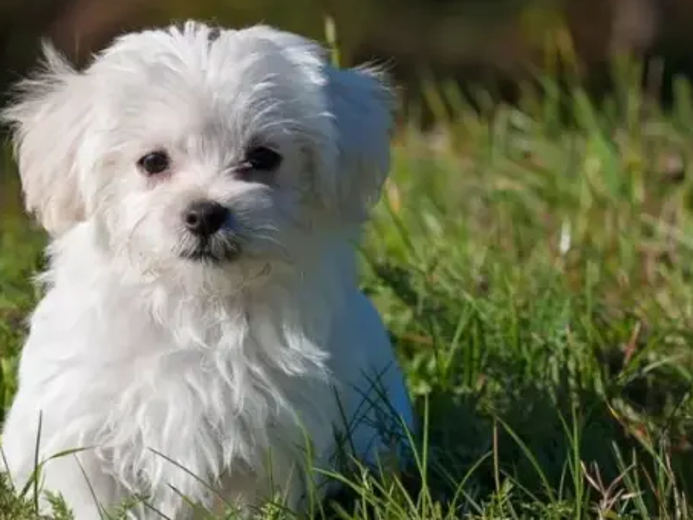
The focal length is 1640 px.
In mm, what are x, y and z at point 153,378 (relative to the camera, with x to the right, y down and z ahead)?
(-401, 247, 3398)

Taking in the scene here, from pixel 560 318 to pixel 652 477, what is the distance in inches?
23.7

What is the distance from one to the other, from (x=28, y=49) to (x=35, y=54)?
90mm

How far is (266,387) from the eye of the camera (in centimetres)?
343

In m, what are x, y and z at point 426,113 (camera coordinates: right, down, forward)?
(0.46, -0.86, 9.62)

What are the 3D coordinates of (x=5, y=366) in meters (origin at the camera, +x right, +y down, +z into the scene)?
(-0.86, 0.27, 4.08)

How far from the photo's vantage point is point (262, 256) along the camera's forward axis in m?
3.37

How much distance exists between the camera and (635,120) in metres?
6.17

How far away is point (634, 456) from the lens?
363cm

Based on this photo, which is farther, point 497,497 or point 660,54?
point 660,54

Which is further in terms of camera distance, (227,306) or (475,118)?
(475,118)

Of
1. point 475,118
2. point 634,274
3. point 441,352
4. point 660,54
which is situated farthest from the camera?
point 660,54

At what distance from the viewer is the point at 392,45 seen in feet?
49.9

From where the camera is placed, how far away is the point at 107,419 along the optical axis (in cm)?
337

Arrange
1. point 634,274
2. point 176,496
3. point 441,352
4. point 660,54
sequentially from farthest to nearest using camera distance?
point 660,54 → point 634,274 → point 441,352 → point 176,496

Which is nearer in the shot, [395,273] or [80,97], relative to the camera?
[80,97]

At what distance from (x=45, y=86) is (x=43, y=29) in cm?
1255

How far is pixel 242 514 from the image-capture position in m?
3.44

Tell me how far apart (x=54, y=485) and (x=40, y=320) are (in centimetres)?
37

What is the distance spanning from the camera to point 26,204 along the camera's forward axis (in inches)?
144

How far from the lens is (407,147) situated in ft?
22.1

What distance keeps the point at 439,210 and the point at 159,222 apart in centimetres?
243

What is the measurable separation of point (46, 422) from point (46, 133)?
0.65m
